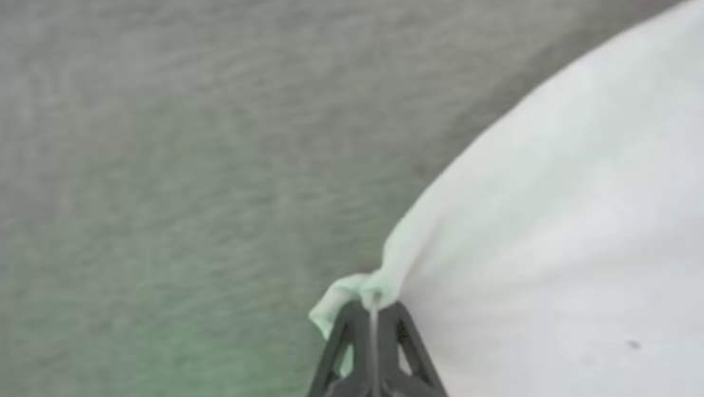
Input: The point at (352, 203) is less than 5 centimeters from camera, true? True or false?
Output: false
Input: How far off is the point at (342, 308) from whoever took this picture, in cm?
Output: ~9.5 centimeters
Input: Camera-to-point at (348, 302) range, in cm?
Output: ~9.5 centimeters
